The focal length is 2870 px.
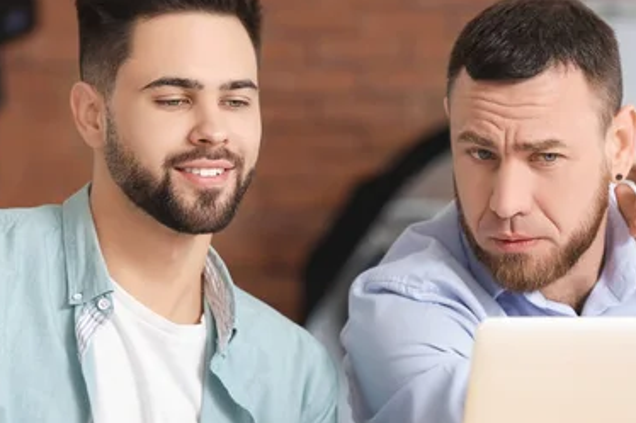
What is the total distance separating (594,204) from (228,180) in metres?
0.55

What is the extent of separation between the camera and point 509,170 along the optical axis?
4.03m

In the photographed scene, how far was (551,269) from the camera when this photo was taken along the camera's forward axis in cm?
415

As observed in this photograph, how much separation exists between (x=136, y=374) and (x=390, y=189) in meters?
4.76

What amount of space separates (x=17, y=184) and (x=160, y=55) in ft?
17.1

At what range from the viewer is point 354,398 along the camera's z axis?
13.6 ft

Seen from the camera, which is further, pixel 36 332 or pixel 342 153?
pixel 342 153

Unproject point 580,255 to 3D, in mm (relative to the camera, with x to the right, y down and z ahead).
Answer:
(386, 65, 4211)

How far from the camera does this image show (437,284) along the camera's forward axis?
409 centimetres

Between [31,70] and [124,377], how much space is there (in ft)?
17.6

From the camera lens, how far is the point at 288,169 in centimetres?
907

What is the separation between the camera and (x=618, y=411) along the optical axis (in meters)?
2.64

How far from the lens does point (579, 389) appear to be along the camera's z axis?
263 centimetres

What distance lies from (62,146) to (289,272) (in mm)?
853

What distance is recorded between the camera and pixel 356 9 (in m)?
9.08

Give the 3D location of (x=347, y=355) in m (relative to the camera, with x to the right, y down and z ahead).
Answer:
(0.04, 0.21, 4.16)

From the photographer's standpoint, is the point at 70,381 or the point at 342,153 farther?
the point at 342,153

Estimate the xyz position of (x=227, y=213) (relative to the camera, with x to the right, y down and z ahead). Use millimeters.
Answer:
(-128, 2, 4030)

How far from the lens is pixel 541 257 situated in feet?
13.4

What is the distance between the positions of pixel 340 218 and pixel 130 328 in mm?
4872
